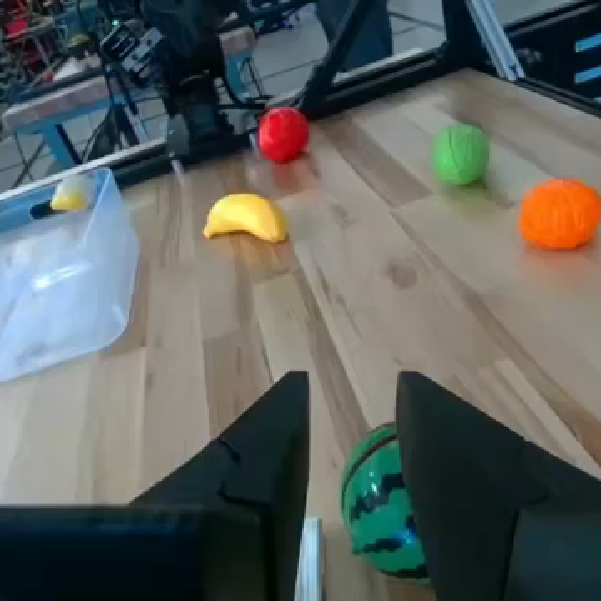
Estimate the left/right move needed to align the gripper with the small yellow fruit at pixel 247,214. (in meters) Round it.
=> Around 0.07 m left.
How much more must the gripper move forward for its fingers to be level with the small yellow fruit at pixel 247,214, in meters? Round it.
=> The small yellow fruit at pixel 247,214: 0.40 m.
